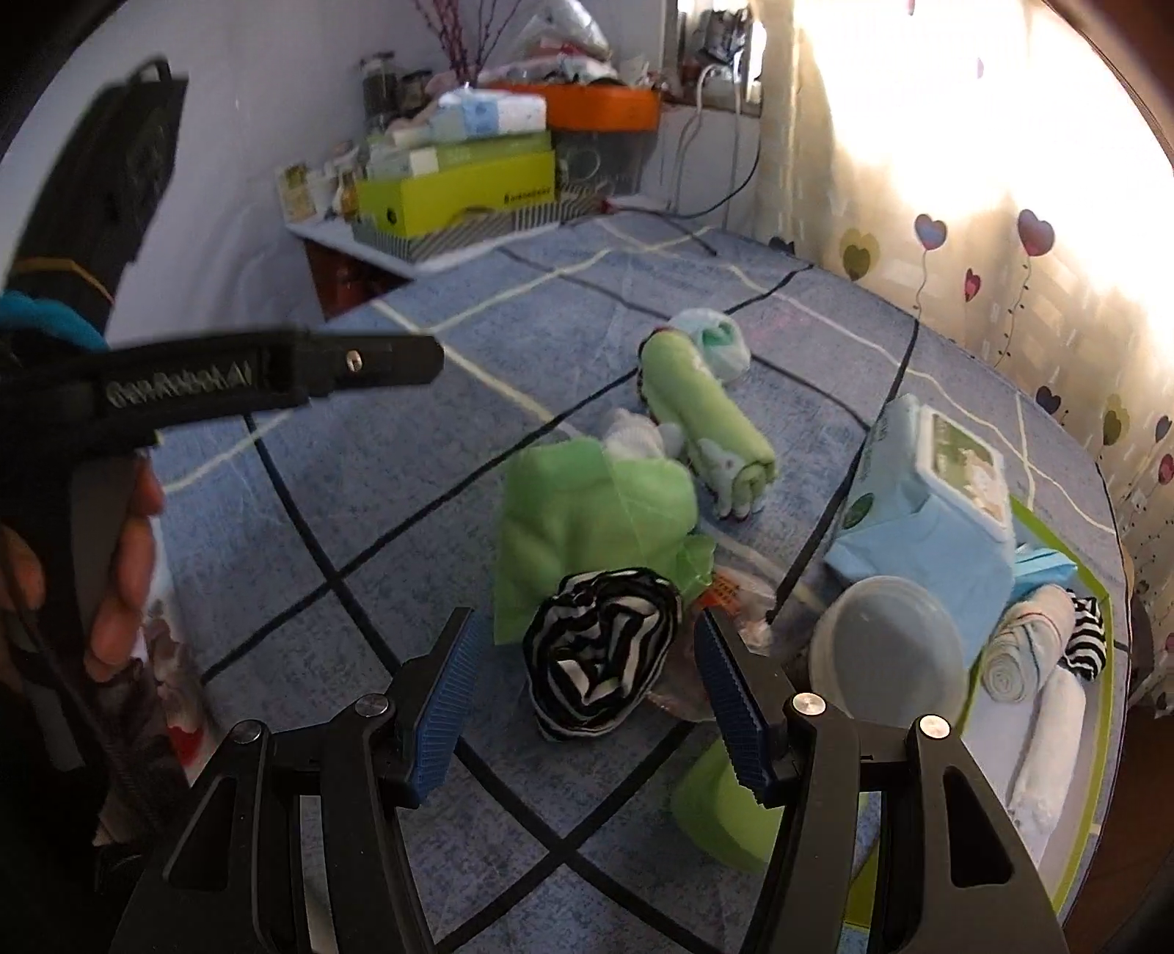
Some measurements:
Prompt: From the camera, how far is the rolled green towel? In cm, please.
Response: approx. 21.5 centimetres

Prompt: Give the pixel coordinates of a loose green cloth.
Response: (587, 514)

Prompt: Where in the image can you see a black-and-white striped roll?
Response: (597, 660)

